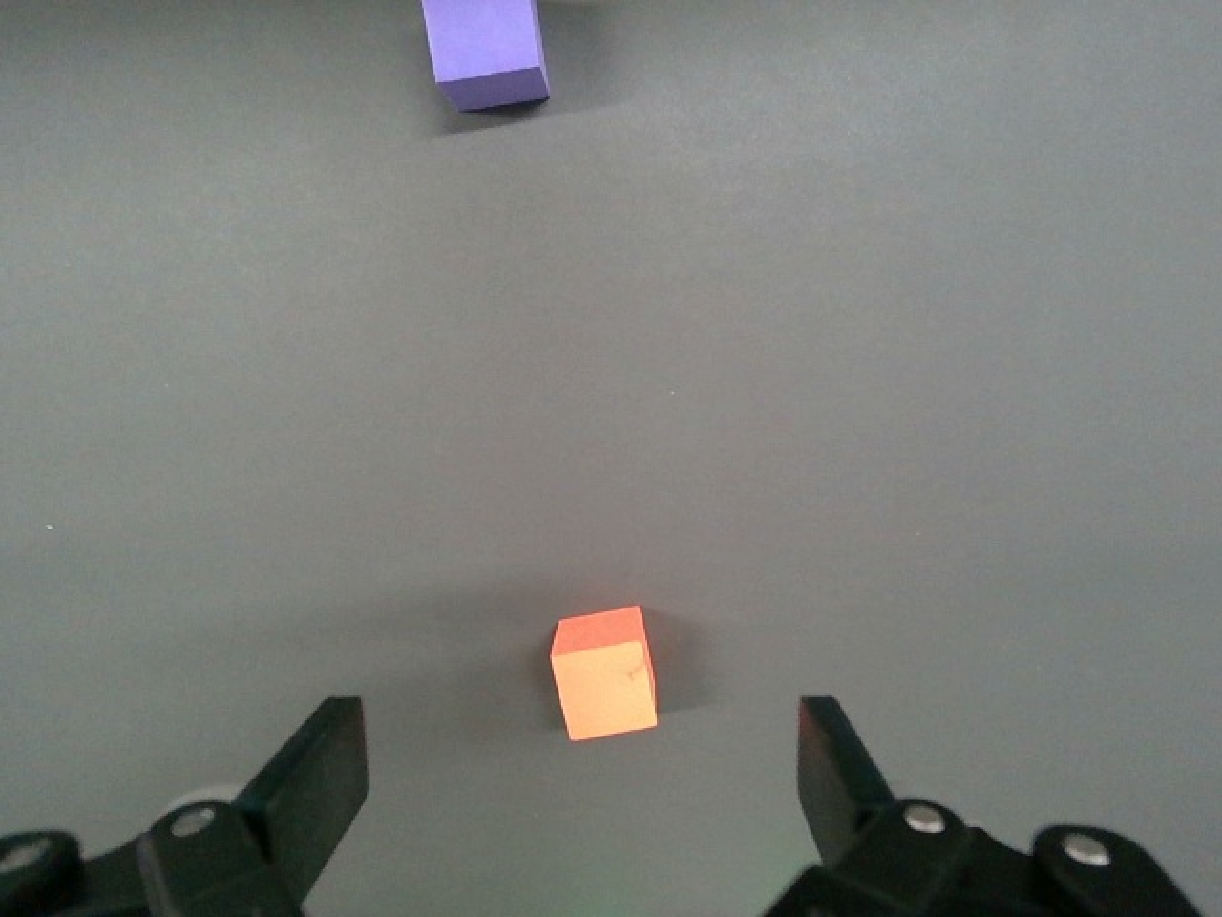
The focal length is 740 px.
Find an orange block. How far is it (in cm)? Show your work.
Location: (600, 650)
Edges: (592, 613), (614, 732)
Span in pixels = sqrt((614 - 592)^2 + (732 - 613)^2) = 121 px
Real span: about 8.2 cm
Depth = focal length * real span / span in pixels = 740 * 8.2 / 121 = 50.1 cm
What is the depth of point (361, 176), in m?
0.49
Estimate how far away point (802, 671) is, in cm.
54.7
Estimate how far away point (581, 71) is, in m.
0.47
